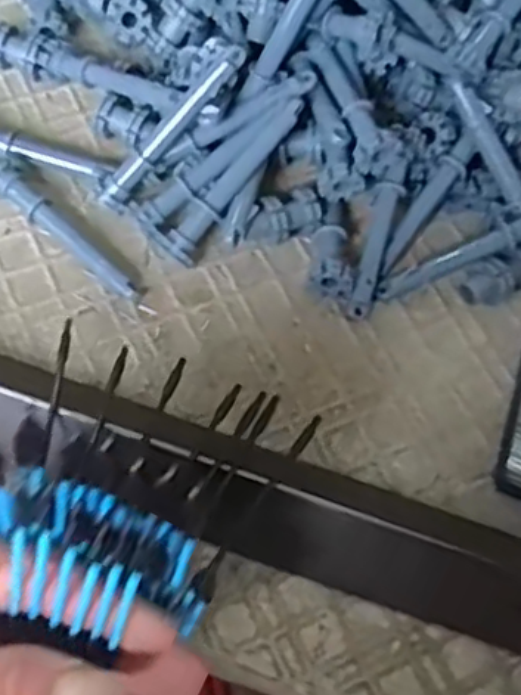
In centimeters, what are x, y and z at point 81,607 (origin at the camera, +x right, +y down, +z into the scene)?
(-5.0, 7.3, 23.2)

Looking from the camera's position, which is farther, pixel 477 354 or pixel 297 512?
pixel 477 354

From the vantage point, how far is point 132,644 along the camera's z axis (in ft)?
0.767

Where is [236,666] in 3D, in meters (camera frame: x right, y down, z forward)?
(-0.009, 0.127, 0.329)

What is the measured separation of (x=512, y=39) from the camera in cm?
44.0

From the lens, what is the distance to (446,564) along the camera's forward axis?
1.126ft

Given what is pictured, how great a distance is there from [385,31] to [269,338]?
0.156m

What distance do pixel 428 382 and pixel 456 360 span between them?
0.019 meters

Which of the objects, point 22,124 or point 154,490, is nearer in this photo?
point 154,490

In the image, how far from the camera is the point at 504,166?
42.4 cm

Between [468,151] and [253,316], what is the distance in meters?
0.134

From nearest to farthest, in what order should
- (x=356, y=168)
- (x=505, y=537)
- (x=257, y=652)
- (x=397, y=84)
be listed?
(x=257, y=652)
(x=505, y=537)
(x=356, y=168)
(x=397, y=84)

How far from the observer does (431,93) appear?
1.434 feet

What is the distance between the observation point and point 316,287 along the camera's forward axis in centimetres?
41.3

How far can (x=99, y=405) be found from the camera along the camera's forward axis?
343 mm

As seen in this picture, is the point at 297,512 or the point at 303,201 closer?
the point at 297,512

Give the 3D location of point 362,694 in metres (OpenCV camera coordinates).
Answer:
(0.041, 0.138, 0.332)

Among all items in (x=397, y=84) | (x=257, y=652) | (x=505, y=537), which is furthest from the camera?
(x=397, y=84)

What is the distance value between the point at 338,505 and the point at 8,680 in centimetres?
16.0

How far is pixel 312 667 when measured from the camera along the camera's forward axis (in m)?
0.333

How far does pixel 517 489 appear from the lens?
14.62 inches

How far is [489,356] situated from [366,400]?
0.067m

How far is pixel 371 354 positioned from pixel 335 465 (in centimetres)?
5.9
